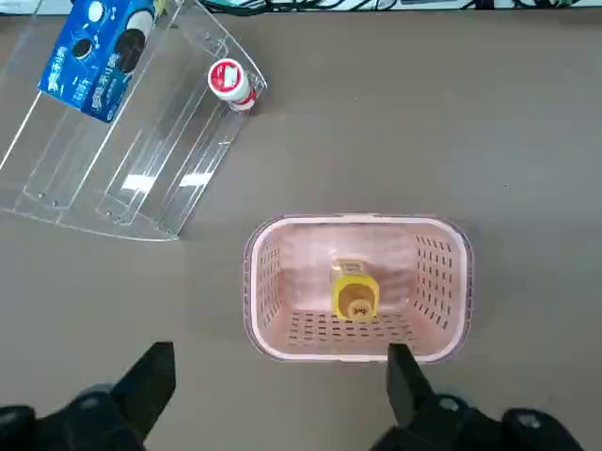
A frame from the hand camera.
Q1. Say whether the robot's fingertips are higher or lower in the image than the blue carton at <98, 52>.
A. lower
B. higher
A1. A

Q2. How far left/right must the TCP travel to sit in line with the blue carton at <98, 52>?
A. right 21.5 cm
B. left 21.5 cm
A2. B

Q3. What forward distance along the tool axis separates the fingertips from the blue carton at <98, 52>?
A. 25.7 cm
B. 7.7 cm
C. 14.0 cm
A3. A

